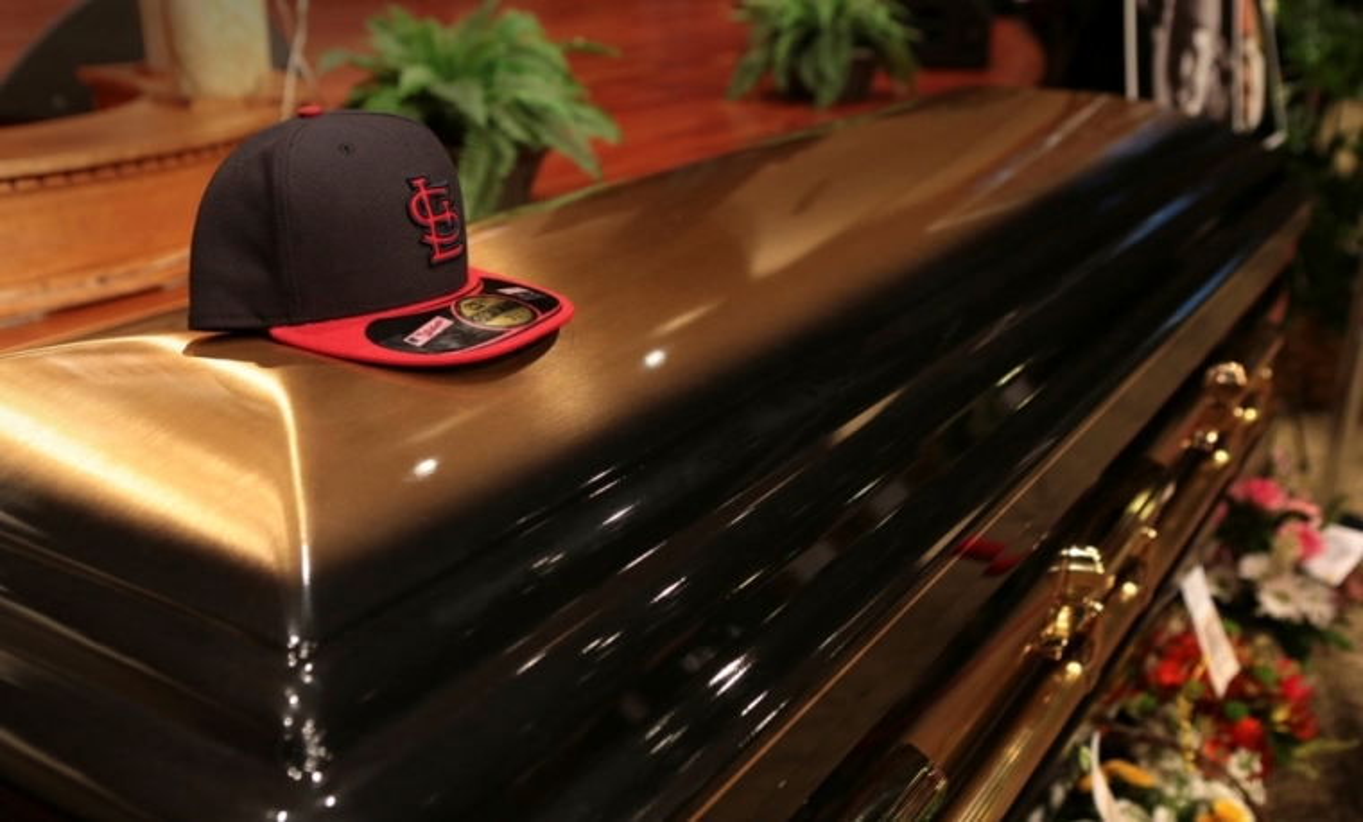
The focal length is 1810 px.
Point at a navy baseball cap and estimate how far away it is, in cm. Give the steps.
Location: (355, 248)
Edges: (205, 194), (567, 320)
Apparent size = sqrt((567 - 205)**2 + (320 - 194)**2) = 383 px
Actual size ~ 26.9 cm
Distance = focal length * actual size / apparent size = 1810 * 26.9 / 383 = 127.1 cm
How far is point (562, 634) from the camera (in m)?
1.138
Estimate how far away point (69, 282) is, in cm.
180.3
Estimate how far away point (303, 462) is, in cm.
114.5
